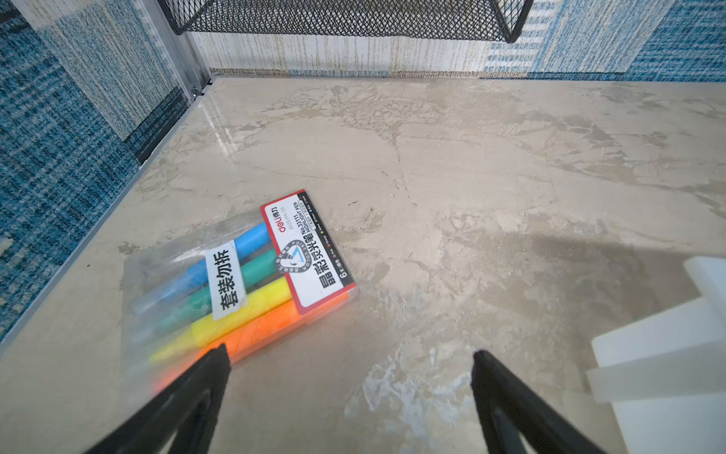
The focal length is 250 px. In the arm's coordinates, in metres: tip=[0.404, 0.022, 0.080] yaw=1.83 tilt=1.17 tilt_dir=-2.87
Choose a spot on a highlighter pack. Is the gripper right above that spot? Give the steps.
Highlighter pack: at (233, 284)
Spot straight below the gripper: (352, 396)
Error right in the image ≈ -0.076 m
Error up in the image ≈ 0.056 m
Image right, in the arm's axes = (cos(yaw), sin(yaw)) = (cos(1.83), sin(1.83)) = (-0.256, 0.967)
Image up, in the arm's axes = (-sin(yaw), cos(yaw)) = (-0.967, -0.256)
Move = error right * image right + error up * image up = -0.076 * (-0.256, 0.967) + 0.056 * (-0.967, -0.256) = (-0.035, -0.088) m
Target = tip + move = (0.404, 0.022) + (-0.035, -0.088) = (0.369, -0.066) m
Length of the move = sqrt((-0.035)^2 + (-0.088)^2) = 0.095 m
Lined up (within 0.02 m)? 0.095 >= 0.02, so no
